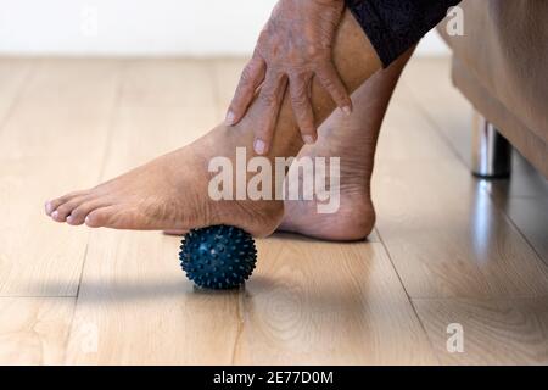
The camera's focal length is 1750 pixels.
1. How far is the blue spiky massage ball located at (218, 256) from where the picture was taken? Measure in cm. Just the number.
170.2
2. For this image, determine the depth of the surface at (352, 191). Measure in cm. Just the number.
191.8
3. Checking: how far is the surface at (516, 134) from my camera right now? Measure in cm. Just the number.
190.9
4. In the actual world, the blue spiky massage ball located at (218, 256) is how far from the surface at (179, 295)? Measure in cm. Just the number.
6.0
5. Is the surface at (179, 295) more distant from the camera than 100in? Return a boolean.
False
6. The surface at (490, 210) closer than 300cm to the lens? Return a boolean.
True
